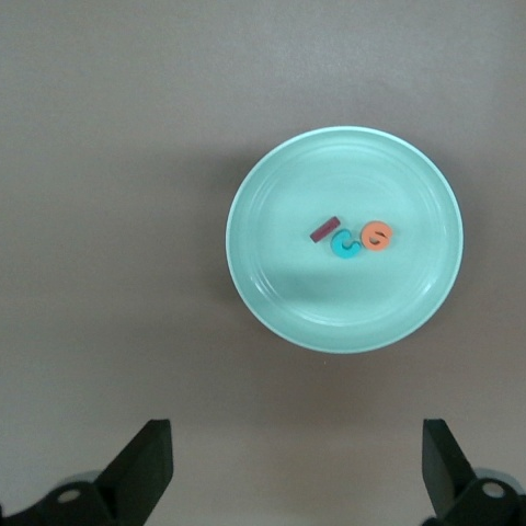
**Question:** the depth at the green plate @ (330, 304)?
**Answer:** From where the picture was taken, the green plate is about 38.9 centimetres away.

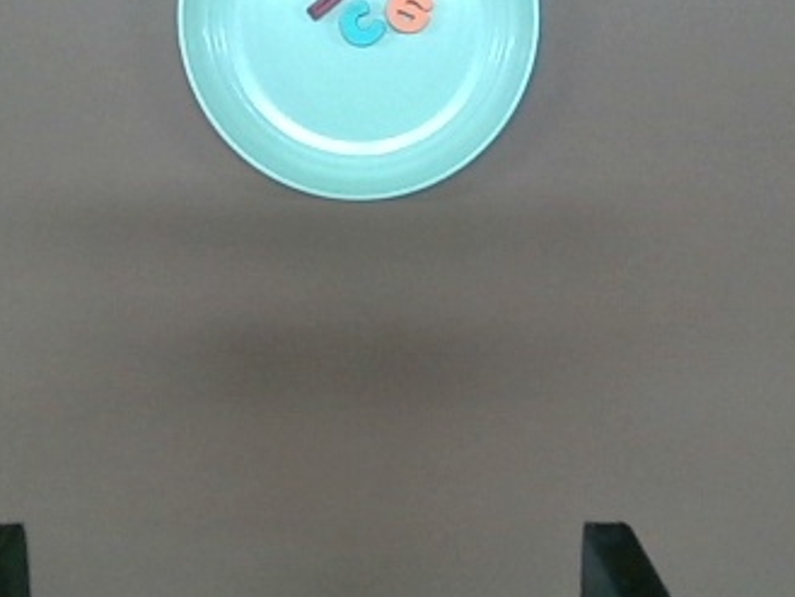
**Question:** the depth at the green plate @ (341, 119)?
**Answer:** From where the picture was taken, the green plate is about 53.6 centimetres away.

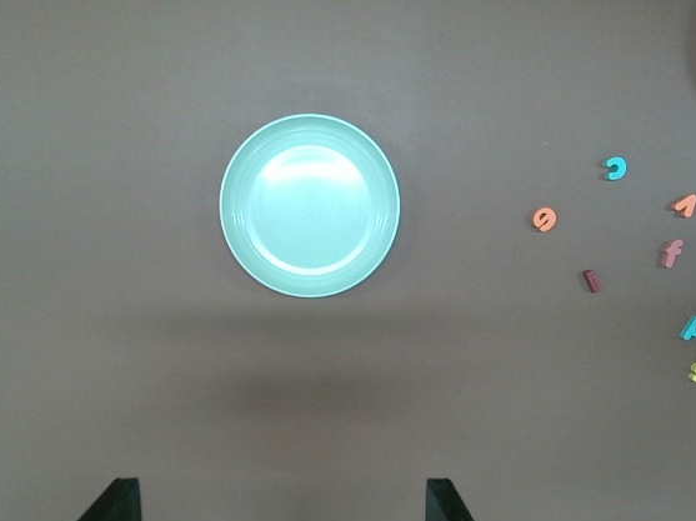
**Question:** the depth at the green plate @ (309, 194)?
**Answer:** From where the picture was taken, the green plate is about 54.3 centimetres away.

